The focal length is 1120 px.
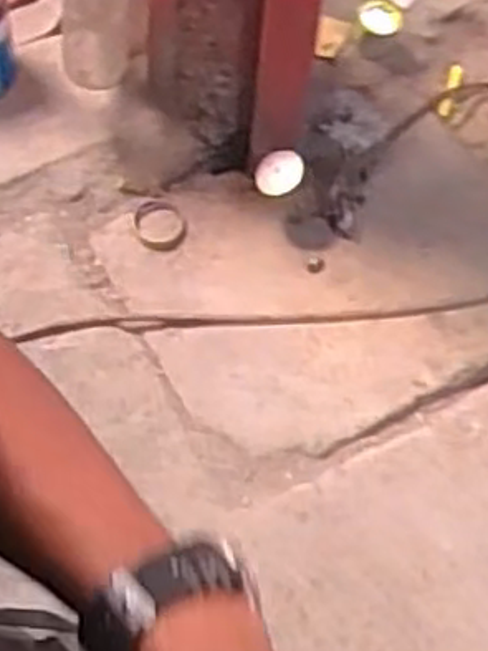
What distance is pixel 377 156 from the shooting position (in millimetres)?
1689

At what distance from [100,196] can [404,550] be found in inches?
26.20

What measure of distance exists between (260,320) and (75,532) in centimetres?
121.0

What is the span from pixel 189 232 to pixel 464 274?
42.3 cm

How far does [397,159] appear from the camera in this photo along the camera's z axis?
69.51 inches

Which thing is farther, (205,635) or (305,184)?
(305,184)

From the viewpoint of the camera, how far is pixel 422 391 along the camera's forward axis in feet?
5.286

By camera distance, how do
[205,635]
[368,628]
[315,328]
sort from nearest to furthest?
[205,635]
[368,628]
[315,328]

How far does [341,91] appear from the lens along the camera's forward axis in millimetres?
1772

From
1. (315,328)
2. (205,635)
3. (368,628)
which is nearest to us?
(205,635)

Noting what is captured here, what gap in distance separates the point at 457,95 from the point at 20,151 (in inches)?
28.10

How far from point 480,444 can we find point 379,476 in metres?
0.158

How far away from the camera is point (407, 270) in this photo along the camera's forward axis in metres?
1.687

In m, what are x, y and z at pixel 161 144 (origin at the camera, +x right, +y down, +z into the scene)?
(-0.124, -0.271, 1.666)

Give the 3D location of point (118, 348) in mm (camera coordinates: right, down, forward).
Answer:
(-178, 32, 1576)

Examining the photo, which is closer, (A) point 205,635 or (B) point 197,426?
(A) point 205,635

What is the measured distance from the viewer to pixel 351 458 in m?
1.559

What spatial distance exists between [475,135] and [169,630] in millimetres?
1535

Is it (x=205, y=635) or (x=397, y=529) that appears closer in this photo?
(x=205, y=635)

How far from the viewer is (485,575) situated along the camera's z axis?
1.514 metres

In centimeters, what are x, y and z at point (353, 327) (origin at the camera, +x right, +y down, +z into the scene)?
(16.0, 0.2, 164.5)

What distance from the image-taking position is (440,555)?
60.03 inches

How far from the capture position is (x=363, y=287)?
1.667m
